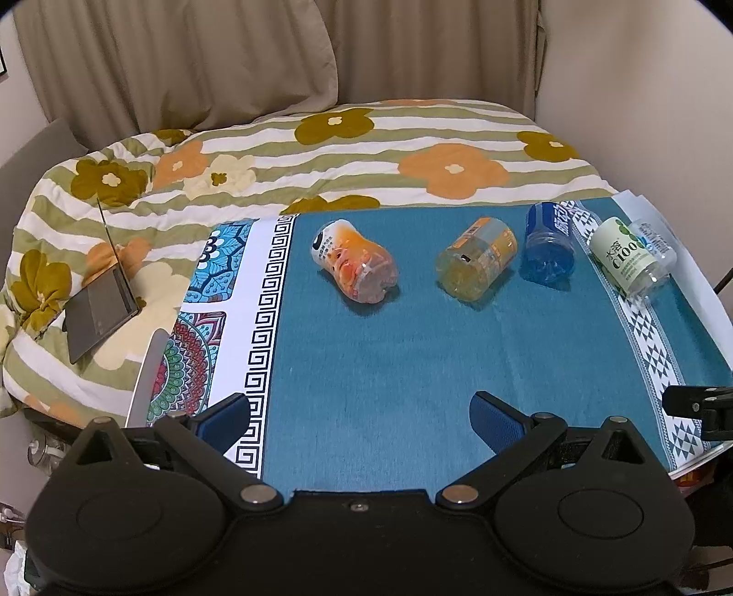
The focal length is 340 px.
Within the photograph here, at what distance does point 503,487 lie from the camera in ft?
0.203

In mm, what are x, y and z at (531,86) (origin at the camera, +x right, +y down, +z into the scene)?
(736, -992, 1082)

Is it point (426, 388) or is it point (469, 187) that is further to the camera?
point (469, 187)

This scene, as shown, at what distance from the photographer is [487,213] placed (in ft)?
1.416

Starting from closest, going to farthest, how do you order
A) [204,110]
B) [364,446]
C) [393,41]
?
[364,446], [393,41], [204,110]

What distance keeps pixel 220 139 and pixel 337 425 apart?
1148 mm

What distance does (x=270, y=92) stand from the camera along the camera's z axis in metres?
1.130

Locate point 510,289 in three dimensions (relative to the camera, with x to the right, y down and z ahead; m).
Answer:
(0.166, -0.031, 0.353)

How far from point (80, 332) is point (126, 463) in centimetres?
79.9

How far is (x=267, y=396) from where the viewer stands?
1.001 ft

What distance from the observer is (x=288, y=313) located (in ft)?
1.182

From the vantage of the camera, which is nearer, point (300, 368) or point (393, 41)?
point (300, 368)

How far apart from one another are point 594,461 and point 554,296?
32.8 cm

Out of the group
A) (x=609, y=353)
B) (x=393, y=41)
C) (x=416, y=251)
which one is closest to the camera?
(x=609, y=353)

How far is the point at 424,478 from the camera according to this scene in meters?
0.251

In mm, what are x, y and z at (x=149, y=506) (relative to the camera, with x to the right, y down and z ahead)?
(-41, 36, 49)

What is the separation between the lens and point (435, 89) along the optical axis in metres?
1.210

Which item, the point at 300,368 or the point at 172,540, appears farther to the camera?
the point at 300,368

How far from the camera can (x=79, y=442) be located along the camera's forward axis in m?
0.068

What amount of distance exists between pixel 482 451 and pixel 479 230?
0.699 feet

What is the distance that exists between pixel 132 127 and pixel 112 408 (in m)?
1.294

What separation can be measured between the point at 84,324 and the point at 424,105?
1.286 meters

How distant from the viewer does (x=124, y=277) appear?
2.244 ft
